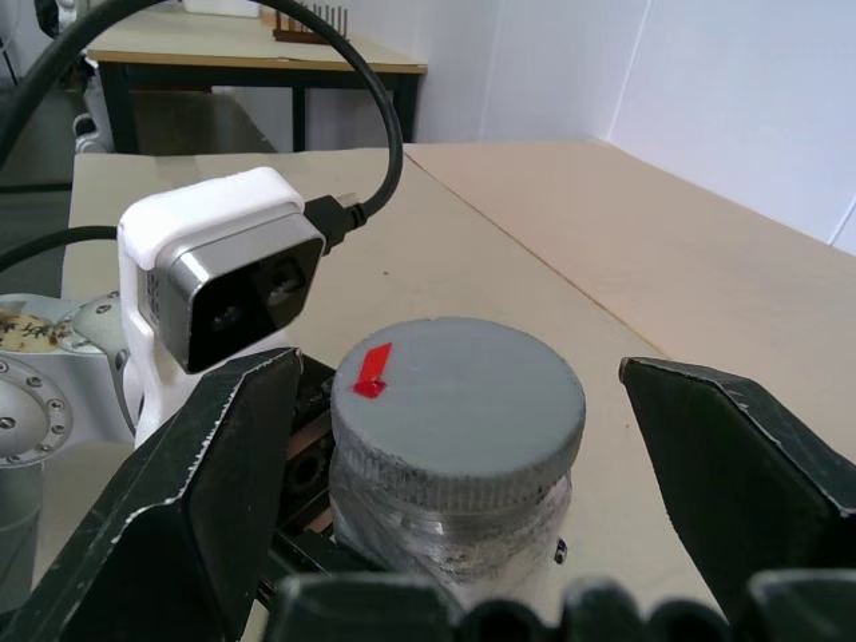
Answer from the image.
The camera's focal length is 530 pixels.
Question: the grey lid at pixel (476, 417) how wide
Answer: 0.045 meters

Question: Report the depth value at the grey lid at pixel (476, 417).
Answer: 0.091 meters

